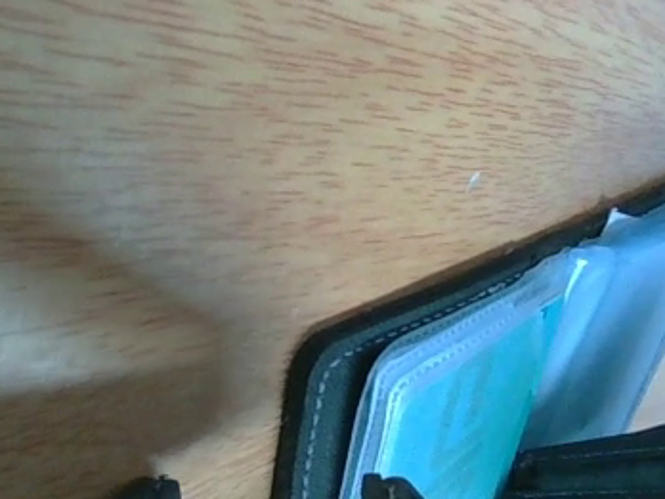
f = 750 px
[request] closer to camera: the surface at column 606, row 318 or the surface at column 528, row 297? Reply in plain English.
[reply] Of the two, the surface at column 606, row 318 and the surface at column 528, row 297, the one nearest the camera is the surface at column 528, row 297.
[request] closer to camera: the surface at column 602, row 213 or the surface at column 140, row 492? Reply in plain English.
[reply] Of the two, the surface at column 602, row 213 and the surface at column 140, row 492, the one nearest the camera is the surface at column 140, row 492.
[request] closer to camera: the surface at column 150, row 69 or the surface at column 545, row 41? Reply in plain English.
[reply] Of the two, the surface at column 150, row 69 and the surface at column 545, row 41, the one nearest the camera is the surface at column 150, row 69.
